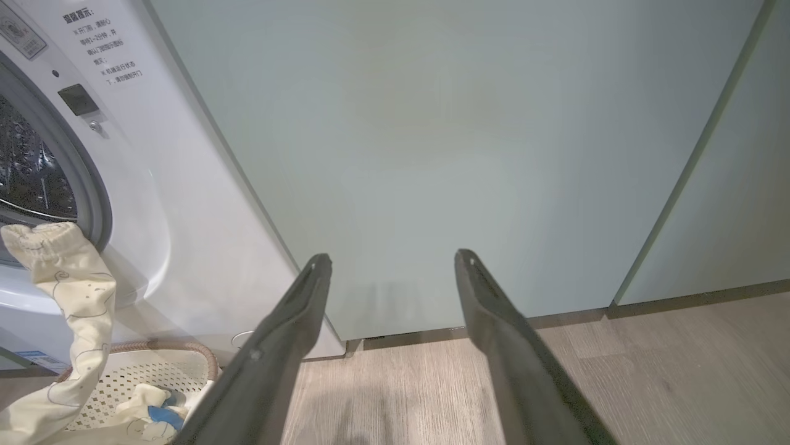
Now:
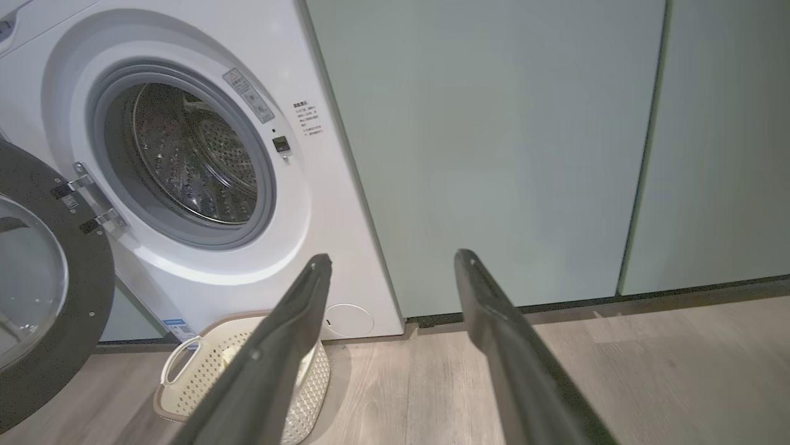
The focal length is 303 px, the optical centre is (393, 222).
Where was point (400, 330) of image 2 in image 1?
[340, 351]
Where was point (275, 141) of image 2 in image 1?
[65, 94]
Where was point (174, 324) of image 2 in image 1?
[32, 355]
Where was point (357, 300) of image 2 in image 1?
hidden
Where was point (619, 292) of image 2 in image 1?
[616, 301]
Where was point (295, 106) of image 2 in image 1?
[68, 21]
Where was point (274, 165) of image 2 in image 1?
[81, 139]
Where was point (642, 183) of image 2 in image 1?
[689, 173]
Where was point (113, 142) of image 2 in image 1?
out of view
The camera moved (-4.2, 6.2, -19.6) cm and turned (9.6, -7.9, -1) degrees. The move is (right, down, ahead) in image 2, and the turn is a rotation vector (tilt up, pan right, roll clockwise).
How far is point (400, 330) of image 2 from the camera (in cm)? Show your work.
Same point in image 1: (340, 351)
Lens distortion: small
Without the rotation = (340, 351) rotated by (-9.6, 7.9, 1) degrees = (377, 413)
Disparity in y = 413 − 330 = 83 px
Pixels from centre = 413 − 222 = 191 px
Depth = (focal length × move down − pixels from centre × move ahead) / disparity = (303 × 6.2 − 191 × (-19.6)) / 83 = (1878.6 − (-3743.6)) / 83 = 5622.2 / 83 = 67.7 cm
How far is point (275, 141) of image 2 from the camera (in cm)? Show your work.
Same point in image 1: (65, 94)
Lens distortion: too large to triangulate
Depth ≈ 46.6 cm
